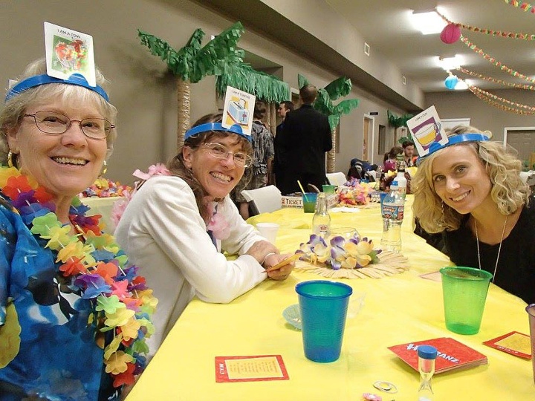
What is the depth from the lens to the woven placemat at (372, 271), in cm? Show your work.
Edge pixels: (296, 270), (406, 258)
True size across the view ≈ 37.7 cm
Size in pixels = √((406 − 296)² + (270 − 258)²) = 111 px
Focal length ≈ 420 px
Depth = focal length × true size ÷ size in pixels = 420 × 37.7 ÷ 111 = 142.6 cm
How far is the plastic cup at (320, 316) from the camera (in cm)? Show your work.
Edge pixels: (323, 280), (323, 363)
True size across the view ≈ 15.6 cm
Size in pixels = 363 − 280 = 83 px
Depth = focal length × true size ÷ size in pixels = 420 × 15.6 ÷ 83 = 78.9 cm
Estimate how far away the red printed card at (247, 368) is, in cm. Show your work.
Edge pixels: (214, 369), (286, 367)
True size across the view ≈ 13.1 cm
Size in pixels = √((286 − 214)² + (369 − 367)²) = 72 px
Depth = focal length × true size ÷ size in pixels = 420 × 13.1 ÷ 72 = 76.4 cm
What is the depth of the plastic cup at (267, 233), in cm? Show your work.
Edge pixels: (256, 226), (279, 226)
True size across the view ≈ 9.5 cm
Size in pixels = 279 − 256 = 23 px
Depth = focal length × true size ÷ size in pixels = 420 × 9.5 ÷ 23 = 173.5 cm
